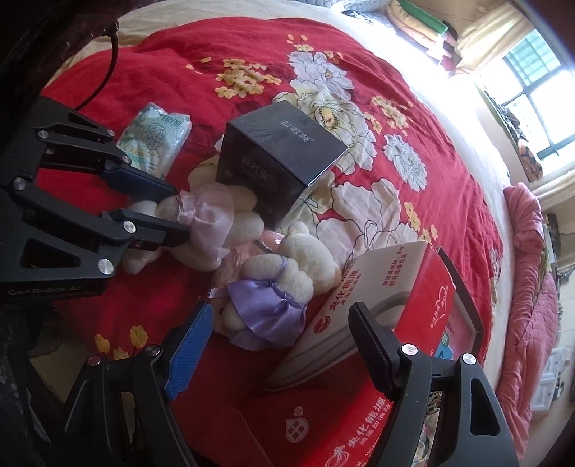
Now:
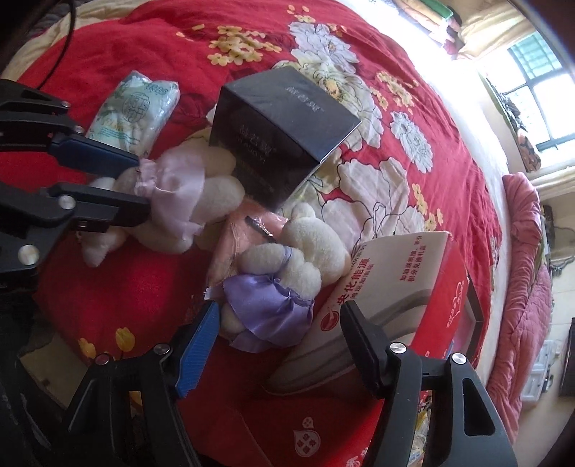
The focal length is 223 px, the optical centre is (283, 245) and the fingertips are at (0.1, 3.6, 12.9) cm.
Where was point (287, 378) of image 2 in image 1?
[283, 375]
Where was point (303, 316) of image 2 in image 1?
[296, 317]
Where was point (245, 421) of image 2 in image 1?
[244, 417]
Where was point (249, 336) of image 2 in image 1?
[249, 334]
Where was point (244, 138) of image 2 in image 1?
[246, 166]
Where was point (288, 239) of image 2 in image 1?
[285, 251]
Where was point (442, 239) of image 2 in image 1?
[421, 247]
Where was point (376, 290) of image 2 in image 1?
[362, 295]
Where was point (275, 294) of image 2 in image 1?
[273, 296]
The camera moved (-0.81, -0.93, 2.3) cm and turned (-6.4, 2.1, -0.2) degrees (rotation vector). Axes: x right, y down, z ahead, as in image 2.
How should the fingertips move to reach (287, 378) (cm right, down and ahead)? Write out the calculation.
Match in image 1: (283, 375)
Lens distortion: significant, but it mostly cancels in the depth
With the camera's turn undone = (283, 375) rotated by (6.4, -2.1, 0.2) degrees = (275, 344)
Shift in y = 344 - 378 = -34 px
Pixels from centre = 344 - 245 = 99 px
Depth = (focal length * move down - pixels from centre * move ahead) / shift = (223 * (-0.93) - 99 * 2.3) / (-34) = (-207.39 - 227.7) / (-34) = -435.09 / (-34) = 12.8 cm
Right of the camera ~ 0.3 cm
Down from the camera ~ 8.7 cm
Offset = (right, down, depth) - fingertips = (0.3, 8.7, 12.8) - (0.1, 3.6, 12.9) = (0.2, 5.1, -0.1) cm
Would closing now pinch that exact spot? no
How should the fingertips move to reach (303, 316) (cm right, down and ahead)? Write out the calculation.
Match in image 1: (296, 317)
Lens distortion: small
With the camera's turn undone = (296, 317) rotated by (6.4, -2.1, 0.2) degrees = (287, 290)
Shift in y = 290 - 316 = -26 px
Pixels from centre = 290 - 245 = 45 px
Depth = (focal length * move down - pixels from centre * move ahead) / shift = (223 * (-0.93) - 45 * 2.3) / (-26) = (-207.39 - 103.5) / (-26) = -310.89 / (-26) = 12.0 cm
Right of the camera = (x - centre x) * depth / focal length = (303 - 283) * 12.0 / 223 = 1.1 cm
Down from the camera = (y - centre y) * depth / focal length = (316 - 245) * 12.0 / 223 = 3.8 cm
Offset = (right, down, depth) - fingertips = (1.1, 3.8, 12.0) - (0.1, 3.6, 12.9) = (1.0, 0.2, -0.9) cm
Would closing now pinch that exact spot? yes
